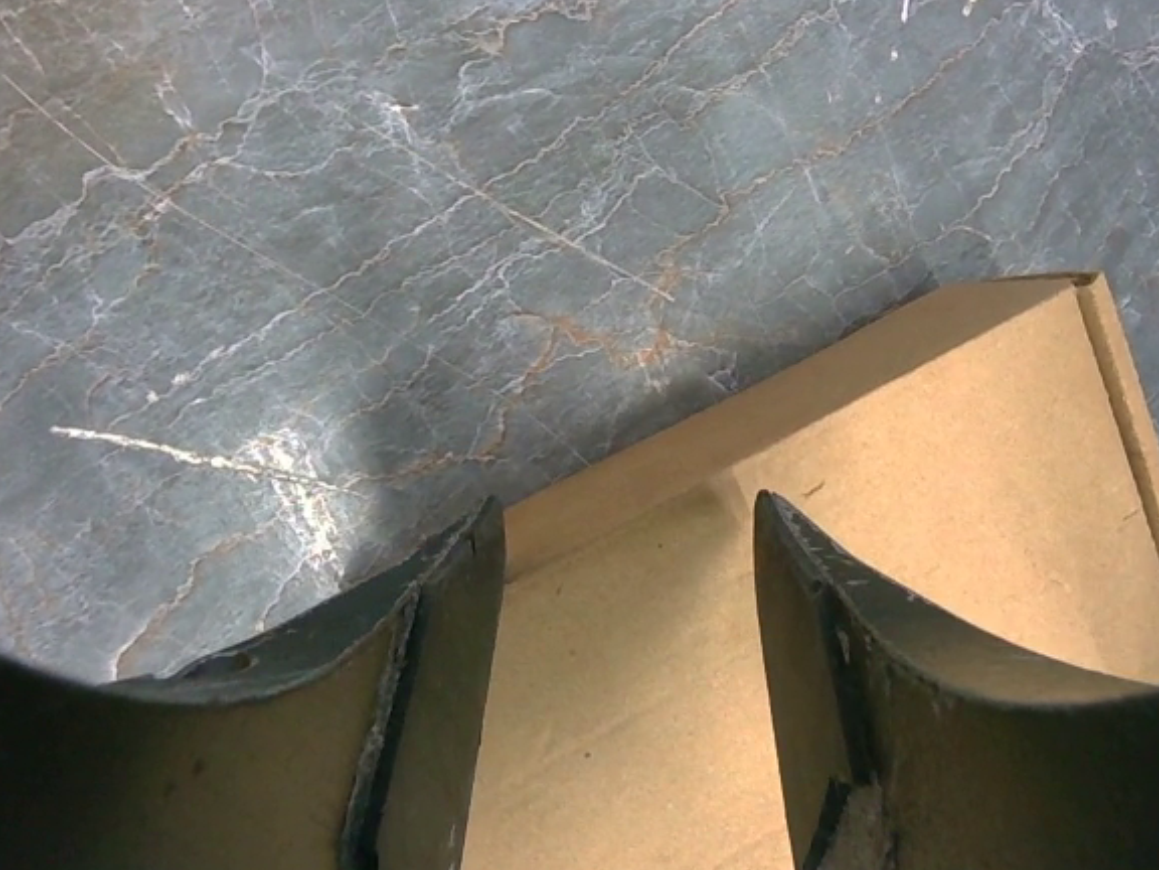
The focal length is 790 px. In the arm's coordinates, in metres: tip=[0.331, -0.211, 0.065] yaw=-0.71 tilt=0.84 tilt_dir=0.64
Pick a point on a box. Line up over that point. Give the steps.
Box: at (968, 442)
Going straight down, the gripper lands at: (618, 512)
Gap right in the image ≈ 0.076 m
Gap up in the image ≈ 0.011 m
Image right, in the arm's axes = (cos(yaw), sin(yaw)) = (cos(-0.71), sin(-0.71)) = (0.758, -0.652)
Image up, in the arm's axes = (-sin(yaw), cos(yaw)) = (0.652, 0.758)
Move = gap right × image right + gap up × image up = 0.076 × (0.758, -0.652) + 0.011 × (0.652, 0.758) = (0.065, -0.041) m
Target = tip + move = (0.331, -0.211) + (0.065, -0.041) = (0.396, -0.252) m
Length of the move = √(0.065² + (-0.041)²) = 0.077 m
Lined up already (within 0.02 m)? 0.077 ≥ 0.02, so no
